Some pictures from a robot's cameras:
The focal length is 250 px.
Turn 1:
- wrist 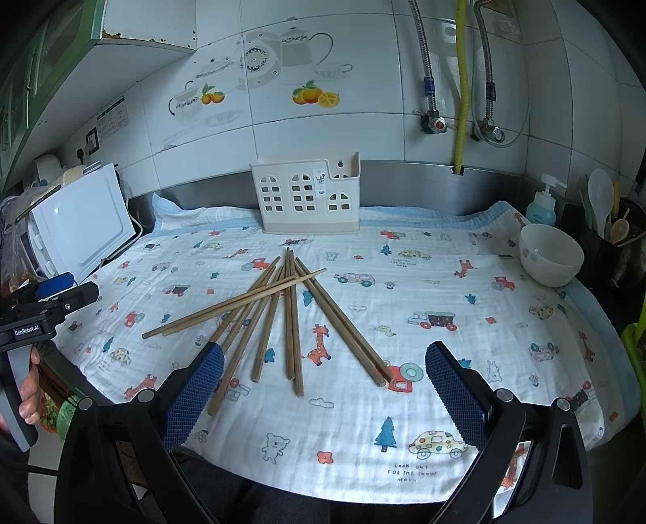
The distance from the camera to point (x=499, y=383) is 17.9 centimetres.
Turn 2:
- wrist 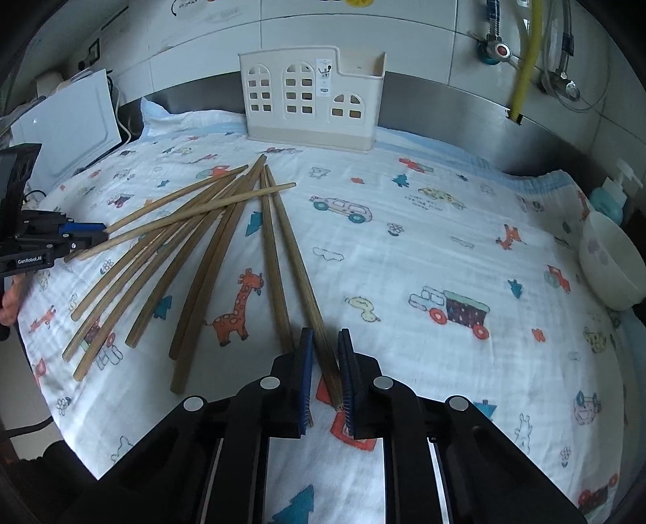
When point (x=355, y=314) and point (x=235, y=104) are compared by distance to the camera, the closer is point (x=355, y=314).
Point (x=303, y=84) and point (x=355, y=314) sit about 27.7 centimetres from each other.
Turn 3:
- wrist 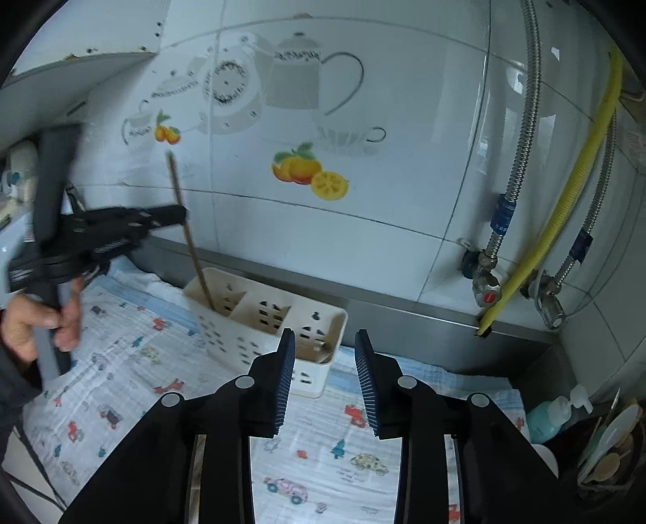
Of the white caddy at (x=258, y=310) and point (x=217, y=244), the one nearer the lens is the white caddy at (x=258, y=310).
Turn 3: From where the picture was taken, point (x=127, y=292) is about 43.1 centimetres away.
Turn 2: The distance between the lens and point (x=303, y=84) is 23.9 centimetres.
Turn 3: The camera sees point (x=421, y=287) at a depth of 33.8 centimetres.
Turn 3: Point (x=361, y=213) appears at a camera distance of 30.0 centimetres.
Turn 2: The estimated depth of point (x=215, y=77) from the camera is 34.2 centimetres.
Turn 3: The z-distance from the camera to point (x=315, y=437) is 28.1 centimetres.
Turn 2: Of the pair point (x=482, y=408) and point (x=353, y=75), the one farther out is point (x=353, y=75).
